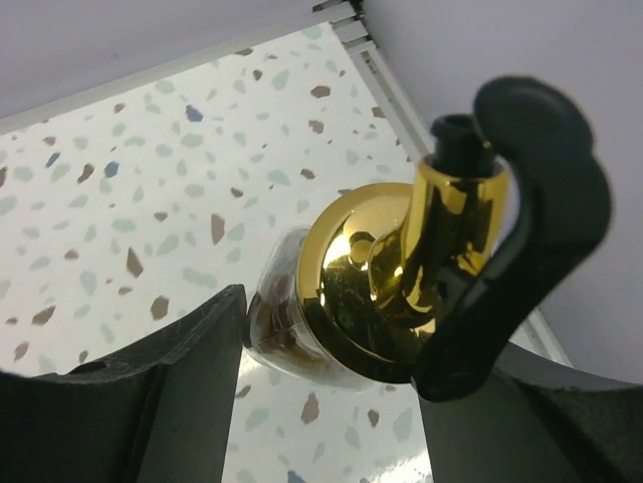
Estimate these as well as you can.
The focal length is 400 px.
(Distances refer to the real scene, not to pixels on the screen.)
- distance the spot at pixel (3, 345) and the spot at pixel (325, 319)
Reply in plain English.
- The spot at pixel (3, 345) and the spot at pixel (325, 319) are 33.1 cm apart.
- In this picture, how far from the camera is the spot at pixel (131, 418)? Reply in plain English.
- In this image, the depth of the spot at pixel (131, 418) is roughly 6.6 cm.
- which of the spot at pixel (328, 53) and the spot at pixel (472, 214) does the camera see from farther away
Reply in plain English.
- From the camera's viewpoint, the farther of the spot at pixel (328, 53) and the spot at pixel (472, 214) is the spot at pixel (328, 53).
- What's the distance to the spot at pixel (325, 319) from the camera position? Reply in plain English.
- Measured from the camera, the spot at pixel (325, 319) is 10.1 cm away.
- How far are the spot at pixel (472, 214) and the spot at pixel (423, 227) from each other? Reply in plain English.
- As the crow flies, the spot at pixel (472, 214) to the spot at pixel (423, 227) is 1.0 cm.
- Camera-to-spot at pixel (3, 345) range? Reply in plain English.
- The camera is separated from the spot at pixel (3, 345) by 30.5 cm.
